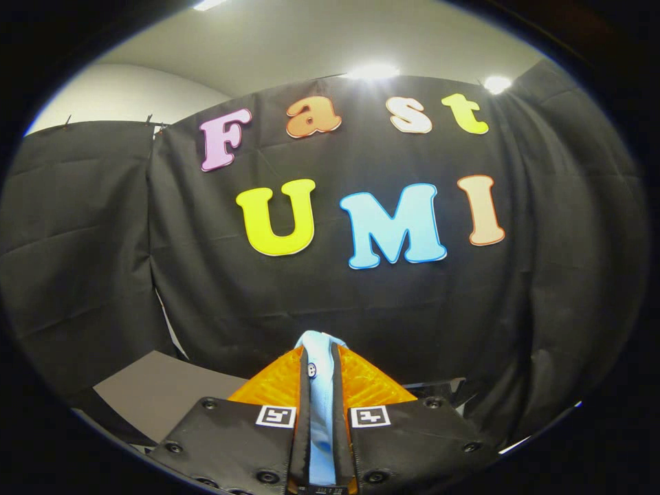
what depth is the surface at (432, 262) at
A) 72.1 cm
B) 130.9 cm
A
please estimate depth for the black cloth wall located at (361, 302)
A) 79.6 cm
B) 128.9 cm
A
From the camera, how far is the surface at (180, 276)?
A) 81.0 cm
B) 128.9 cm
A
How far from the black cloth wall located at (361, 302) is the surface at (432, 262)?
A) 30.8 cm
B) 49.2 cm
A
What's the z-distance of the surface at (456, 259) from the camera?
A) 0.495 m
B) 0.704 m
B
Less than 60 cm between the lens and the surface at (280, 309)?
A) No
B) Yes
A
